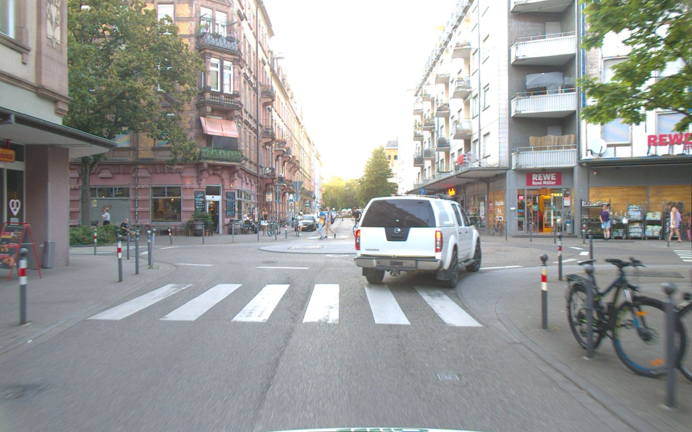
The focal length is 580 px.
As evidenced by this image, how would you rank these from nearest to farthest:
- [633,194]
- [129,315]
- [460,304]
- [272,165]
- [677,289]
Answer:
[677,289] < [129,315] < [460,304] < [633,194] < [272,165]

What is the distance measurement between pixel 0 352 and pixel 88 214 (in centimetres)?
2800

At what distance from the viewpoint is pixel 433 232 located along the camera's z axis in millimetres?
10731

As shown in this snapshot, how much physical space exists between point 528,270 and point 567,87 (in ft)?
64.6

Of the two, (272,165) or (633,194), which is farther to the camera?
(272,165)

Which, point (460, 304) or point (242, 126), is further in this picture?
point (242, 126)

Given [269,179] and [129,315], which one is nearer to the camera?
[129,315]

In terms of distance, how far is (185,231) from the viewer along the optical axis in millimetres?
36847

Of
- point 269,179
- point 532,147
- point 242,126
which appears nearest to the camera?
point 532,147

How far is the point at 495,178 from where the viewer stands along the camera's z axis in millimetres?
34389

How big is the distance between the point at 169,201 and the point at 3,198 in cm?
2578

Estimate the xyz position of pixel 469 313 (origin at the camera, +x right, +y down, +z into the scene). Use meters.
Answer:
(1.80, 1.47, 8.88)

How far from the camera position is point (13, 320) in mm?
7803

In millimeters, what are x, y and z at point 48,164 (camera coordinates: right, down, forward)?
(-7493, -1135, 14401)

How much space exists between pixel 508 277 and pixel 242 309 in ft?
22.1

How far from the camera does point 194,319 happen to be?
8.00 meters

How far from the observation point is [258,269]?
1483cm

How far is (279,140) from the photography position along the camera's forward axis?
61729 millimetres

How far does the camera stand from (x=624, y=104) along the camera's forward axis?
9.84 meters

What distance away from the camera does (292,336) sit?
7082 mm

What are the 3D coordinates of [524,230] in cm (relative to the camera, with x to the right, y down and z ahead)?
(935, 91, 3155)

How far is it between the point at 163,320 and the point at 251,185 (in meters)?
38.8

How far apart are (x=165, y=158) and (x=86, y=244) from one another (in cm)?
848
